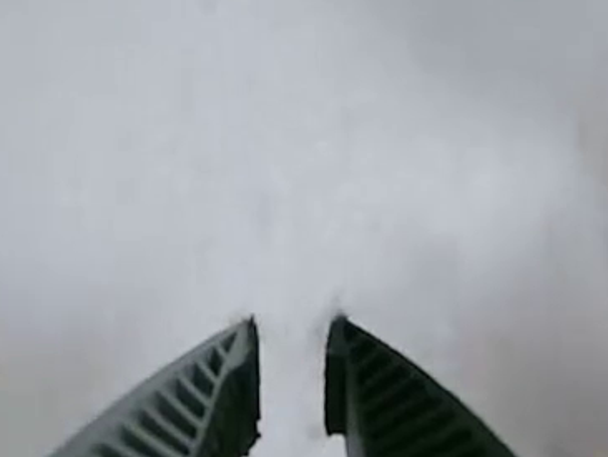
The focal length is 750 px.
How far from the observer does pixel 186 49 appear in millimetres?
300

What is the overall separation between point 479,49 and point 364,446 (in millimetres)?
207

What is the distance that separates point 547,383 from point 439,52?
12.5 centimetres

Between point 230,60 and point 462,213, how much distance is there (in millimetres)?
111

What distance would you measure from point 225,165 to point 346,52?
0.064 metres

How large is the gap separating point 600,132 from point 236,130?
130 mm

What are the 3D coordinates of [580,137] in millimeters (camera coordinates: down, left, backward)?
(-31, -95, -258)

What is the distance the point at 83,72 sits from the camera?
30.5 centimetres

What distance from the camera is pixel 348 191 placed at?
0.265 meters

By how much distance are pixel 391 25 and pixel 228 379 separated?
0.667 feet

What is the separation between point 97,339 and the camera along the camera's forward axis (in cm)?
26.2

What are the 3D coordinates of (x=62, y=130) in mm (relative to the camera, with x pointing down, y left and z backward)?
(-39, 96, -296)

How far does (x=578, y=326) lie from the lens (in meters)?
0.235

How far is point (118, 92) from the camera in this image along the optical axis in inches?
11.75

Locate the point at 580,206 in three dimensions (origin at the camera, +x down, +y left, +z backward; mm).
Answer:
(-7, -91, -249)

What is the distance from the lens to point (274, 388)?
0.245 meters

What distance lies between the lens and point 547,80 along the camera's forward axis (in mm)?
268

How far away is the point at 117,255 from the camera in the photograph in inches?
10.73
